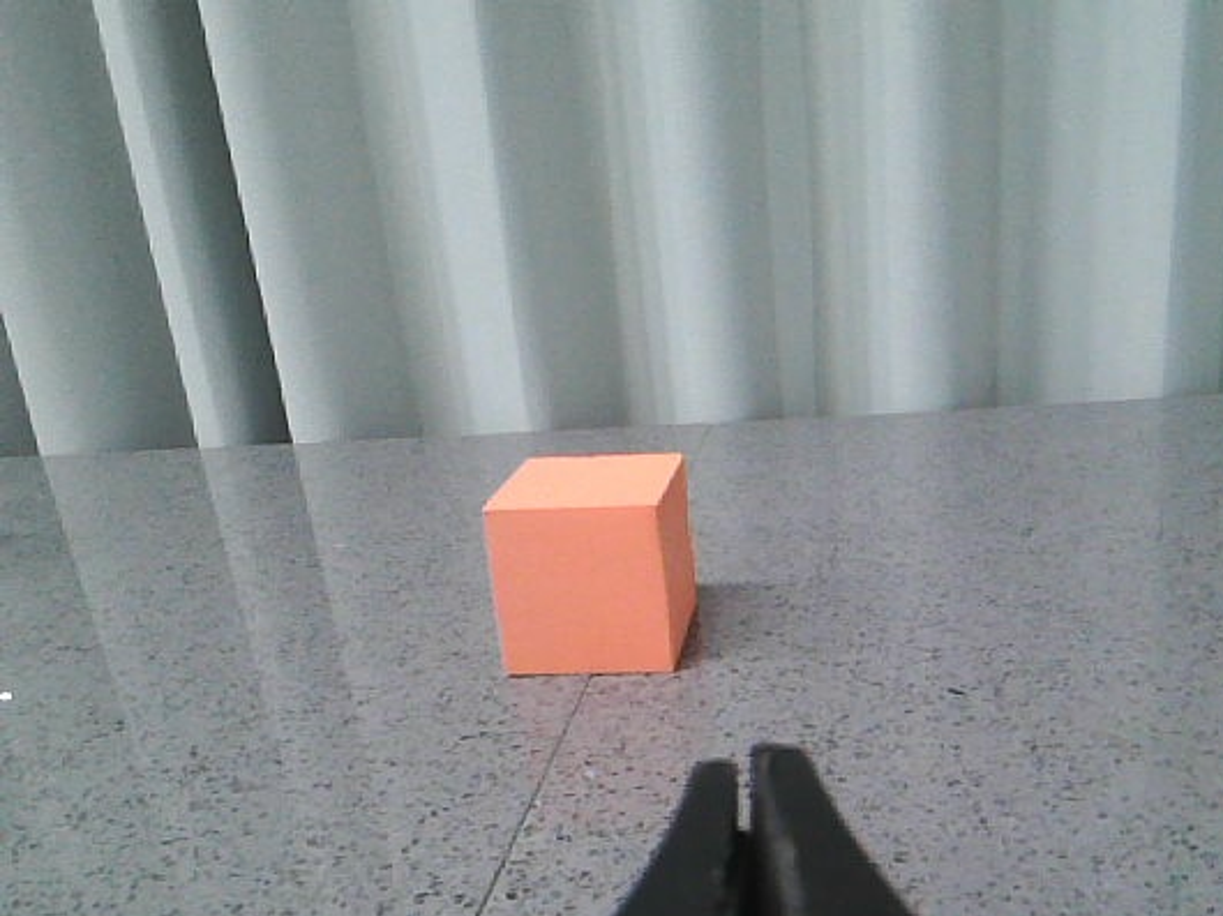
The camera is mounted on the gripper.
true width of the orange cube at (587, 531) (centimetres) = 7.4
